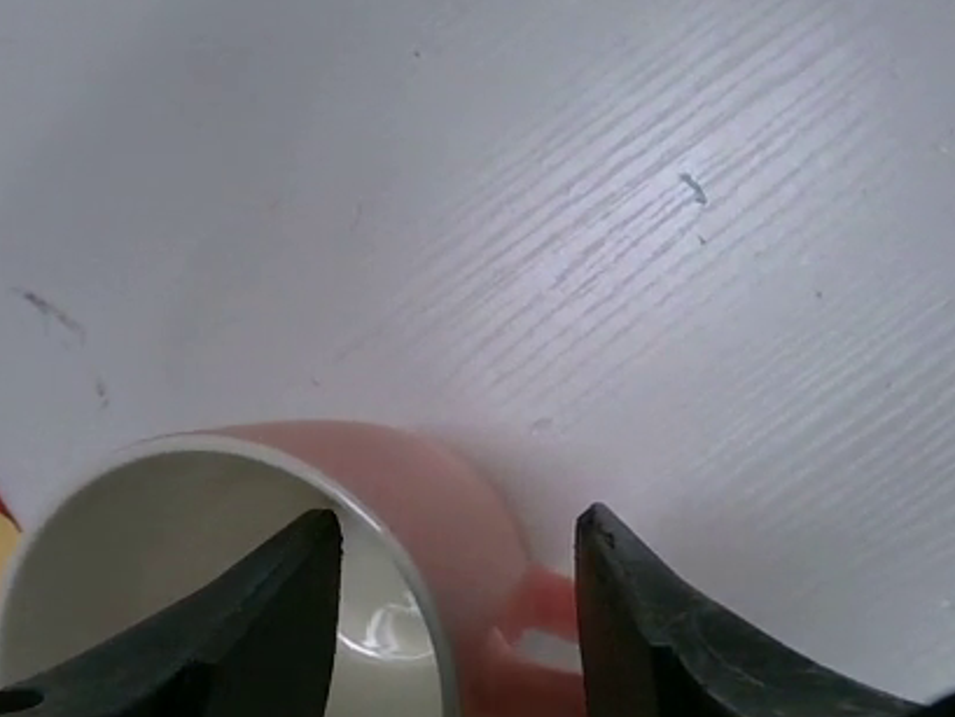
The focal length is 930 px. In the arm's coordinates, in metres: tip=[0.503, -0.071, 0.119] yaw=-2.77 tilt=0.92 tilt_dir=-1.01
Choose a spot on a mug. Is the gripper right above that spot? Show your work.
Mug: pixel (440, 594)
Going straight down, the gripper lands at: (554, 493)
Offset right in the image ≈ -0.003 m
Offset up in the image ≈ -0.010 m
Image right, in the arm's axes = (cos(yaw), sin(yaw)) = (cos(-2.77), sin(-2.77)) = (-0.932, -0.363)
Image up, in the arm's axes = (-sin(yaw), cos(yaw)) = (0.363, -0.932)
Move = offset right × image right + offset up × image up = -0.003 × (-0.932, -0.363) + (-0.010) × (0.363, -0.932) = (-0.001, 0.010) m
Goal = tip + move = (0.503, -0.071) + (-0.001, 0.010) = (0.502, -0.061) m
Distance to move = √((-0.001)² + 0.010²) = 0.010 m
Lined up (within 0.02 m)? 0.010 < 0.02, so yes
